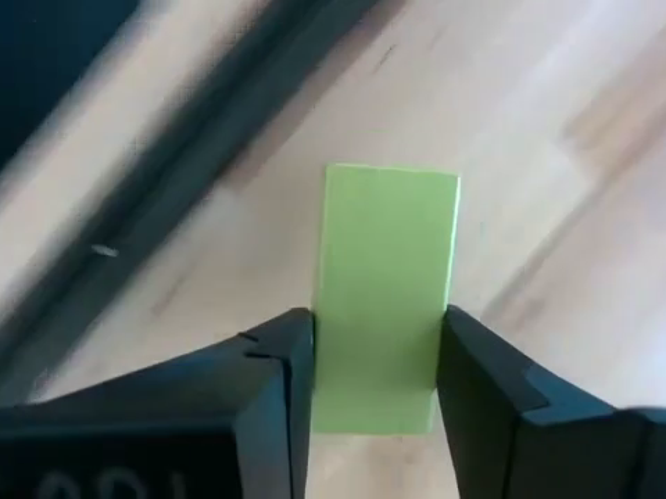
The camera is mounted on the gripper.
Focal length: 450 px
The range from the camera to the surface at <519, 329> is 15cm.
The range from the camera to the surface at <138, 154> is 12cm.
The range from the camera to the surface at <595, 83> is 14cm.
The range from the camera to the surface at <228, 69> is 12cm.
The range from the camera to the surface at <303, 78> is 13cm.
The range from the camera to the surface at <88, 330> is 13cm.
